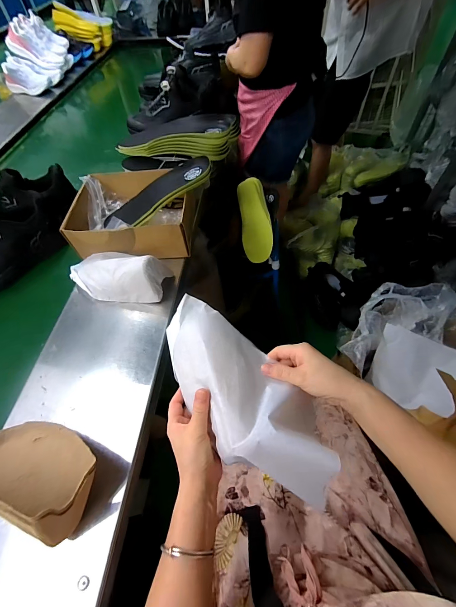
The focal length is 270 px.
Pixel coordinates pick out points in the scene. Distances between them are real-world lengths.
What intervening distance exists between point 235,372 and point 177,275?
32.4cm

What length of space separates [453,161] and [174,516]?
1.48m

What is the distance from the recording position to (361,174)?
1.51m

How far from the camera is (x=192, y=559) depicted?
303 millimetres

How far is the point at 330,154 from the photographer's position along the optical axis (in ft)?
4.81

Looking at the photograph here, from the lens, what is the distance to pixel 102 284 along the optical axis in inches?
22.24

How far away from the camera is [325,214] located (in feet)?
4.57

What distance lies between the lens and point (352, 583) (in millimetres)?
349

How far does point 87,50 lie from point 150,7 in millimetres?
610

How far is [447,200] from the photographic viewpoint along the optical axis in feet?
3.84

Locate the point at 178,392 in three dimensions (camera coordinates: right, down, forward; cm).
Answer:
(-7.4, 13.5, 41.4)

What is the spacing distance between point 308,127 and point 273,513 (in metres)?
1.21

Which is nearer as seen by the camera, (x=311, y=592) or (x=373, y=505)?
(x=311, y=592)

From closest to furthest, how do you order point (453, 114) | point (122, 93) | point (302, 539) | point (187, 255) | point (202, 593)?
1. point (202, 593)
2. point (302, 539)
3. point (187, 255)
4. point (453, 114)
5. point (122, 93)

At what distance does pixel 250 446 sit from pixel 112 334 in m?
0.36

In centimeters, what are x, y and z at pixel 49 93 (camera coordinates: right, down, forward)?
(-80.9, -95.2, 124.2)

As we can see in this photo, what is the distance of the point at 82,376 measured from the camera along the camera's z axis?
1.630 ft

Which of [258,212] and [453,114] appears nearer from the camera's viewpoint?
[258,212]

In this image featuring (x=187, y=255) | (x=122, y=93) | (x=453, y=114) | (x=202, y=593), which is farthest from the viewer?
(x=122, y=93)

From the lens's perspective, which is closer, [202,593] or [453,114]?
[202,593]

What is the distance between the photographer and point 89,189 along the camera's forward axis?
664 millimetres

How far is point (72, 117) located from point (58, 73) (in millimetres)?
165

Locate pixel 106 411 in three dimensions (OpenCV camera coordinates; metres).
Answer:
(-0.206, 0.184, 0.466)
